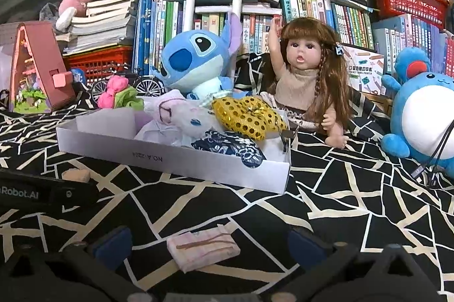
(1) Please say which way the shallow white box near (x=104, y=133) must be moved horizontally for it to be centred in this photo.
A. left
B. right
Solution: B. right
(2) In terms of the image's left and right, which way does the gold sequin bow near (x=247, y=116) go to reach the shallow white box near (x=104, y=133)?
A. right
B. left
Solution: B. left
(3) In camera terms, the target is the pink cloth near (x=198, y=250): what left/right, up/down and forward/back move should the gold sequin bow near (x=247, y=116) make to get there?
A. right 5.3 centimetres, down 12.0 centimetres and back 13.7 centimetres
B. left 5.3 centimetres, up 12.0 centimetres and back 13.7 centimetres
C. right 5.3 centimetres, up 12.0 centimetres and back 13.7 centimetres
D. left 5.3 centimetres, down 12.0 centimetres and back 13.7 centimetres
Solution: D. left 5.3 centimetres, down 12.0 centimetres and back 13.7 centimetres
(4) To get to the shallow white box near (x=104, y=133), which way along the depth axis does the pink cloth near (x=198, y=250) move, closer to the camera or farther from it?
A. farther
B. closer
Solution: A. farther
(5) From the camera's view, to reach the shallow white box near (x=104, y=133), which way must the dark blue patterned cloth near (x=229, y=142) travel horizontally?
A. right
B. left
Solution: B. left
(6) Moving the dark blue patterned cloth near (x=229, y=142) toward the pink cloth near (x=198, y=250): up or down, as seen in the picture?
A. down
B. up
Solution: A. down
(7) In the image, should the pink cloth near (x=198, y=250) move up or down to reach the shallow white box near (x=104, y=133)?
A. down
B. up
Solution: B. up
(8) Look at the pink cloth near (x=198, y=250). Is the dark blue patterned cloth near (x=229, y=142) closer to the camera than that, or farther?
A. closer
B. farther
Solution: B. farther
